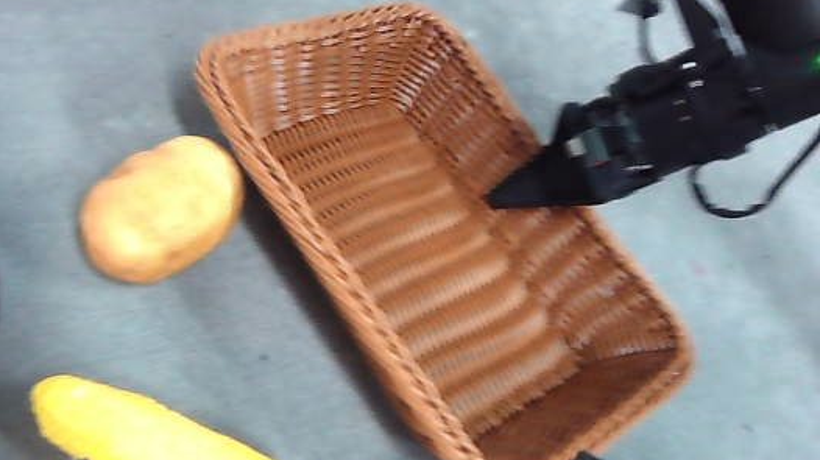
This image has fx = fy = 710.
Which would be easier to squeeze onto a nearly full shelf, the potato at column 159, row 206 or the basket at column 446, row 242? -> The potato.
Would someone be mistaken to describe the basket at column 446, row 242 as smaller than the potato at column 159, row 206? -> Yes.
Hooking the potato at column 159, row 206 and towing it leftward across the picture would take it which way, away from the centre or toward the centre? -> Away from the centre.
